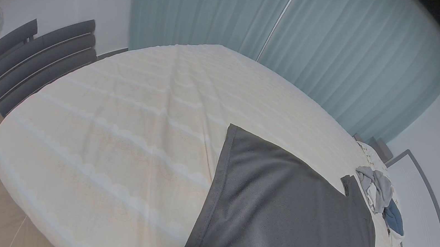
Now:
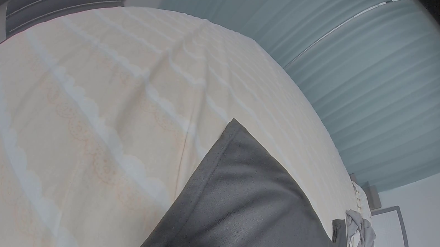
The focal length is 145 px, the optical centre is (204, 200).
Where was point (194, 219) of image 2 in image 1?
[227, 189]
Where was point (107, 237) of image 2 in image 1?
[180, 209]
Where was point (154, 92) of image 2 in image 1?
[174, 121]
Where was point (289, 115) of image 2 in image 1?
[273, 103]
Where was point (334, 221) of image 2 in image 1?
[342, 178]
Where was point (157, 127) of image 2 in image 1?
[186, 143]
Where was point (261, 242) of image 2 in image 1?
[276, 198]
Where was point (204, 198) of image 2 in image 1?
[229, 177]
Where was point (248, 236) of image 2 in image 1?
[264, 195]
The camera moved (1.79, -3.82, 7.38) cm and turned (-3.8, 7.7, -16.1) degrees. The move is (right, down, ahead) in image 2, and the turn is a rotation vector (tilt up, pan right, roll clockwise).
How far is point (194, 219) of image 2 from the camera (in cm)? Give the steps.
Same point in image 1: (227, 189)
Lens distortion: small
Corrected for the turn = (227, 189) rotated by (3.8, -7.7, 16.1) degrees = (211, 184)
Shift in y = 184 - 219 = -35 px
Pixels from centre = 184 - 200 = -16 px
Depth = (focal length * move down - pixels from centre * move ahead) / shift = (145 * (-3.82) - (-16) * 7.38) / (-35) = (-553.9 - (-118.08)) / (-35) = -435.82 / (-35) = 12.5 cm
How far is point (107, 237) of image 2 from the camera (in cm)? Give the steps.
Same point in image 1: (180, 209)
Lens distortion: too large to triangulate
Depth by eye ≈ 9.0 cm
